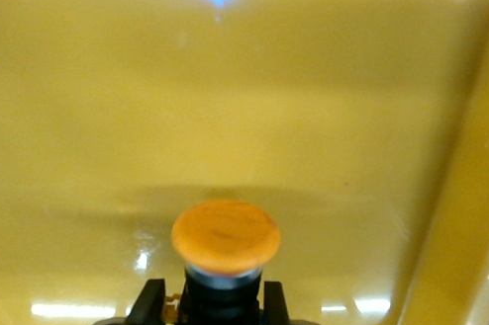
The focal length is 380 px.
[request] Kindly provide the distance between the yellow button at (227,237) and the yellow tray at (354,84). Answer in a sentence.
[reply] A straight line from the yellow button at (227,237) to the yellow tray at (354,84) would be 7.7 cm long.
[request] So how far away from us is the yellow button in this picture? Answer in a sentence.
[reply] From the viewpoint of this photo, the yellow button is 13.7 cm away.
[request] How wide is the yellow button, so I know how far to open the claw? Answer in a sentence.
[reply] Width-wise, the yellow button comes in at 3.9 cm.
